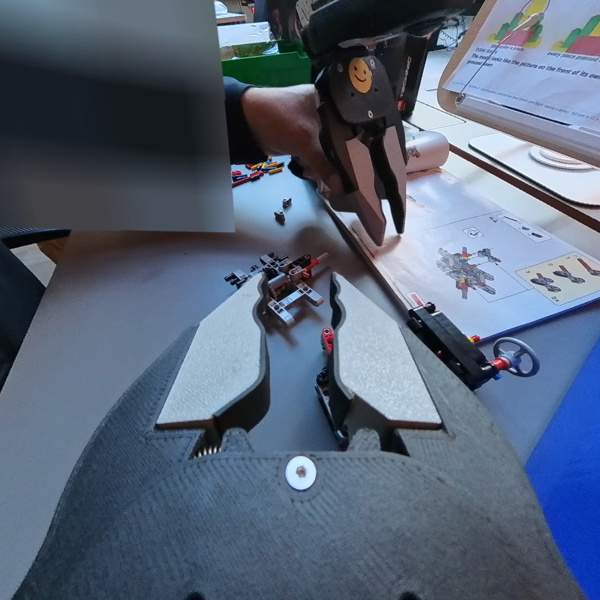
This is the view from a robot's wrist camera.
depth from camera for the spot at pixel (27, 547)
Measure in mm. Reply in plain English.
Measured from the camera, the spot at pixel (27, 547) is 138 mm away.
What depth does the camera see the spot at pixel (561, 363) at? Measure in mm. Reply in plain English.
Relative to the camera, the spot at pixel (561, 363) sits at a depth of 184 mm.
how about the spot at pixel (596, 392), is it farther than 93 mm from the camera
yes
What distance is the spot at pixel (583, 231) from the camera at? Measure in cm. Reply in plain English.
The spot at pixel (583, 231) sits 27.4 cm from the camera.
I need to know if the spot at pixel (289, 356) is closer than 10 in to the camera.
yes
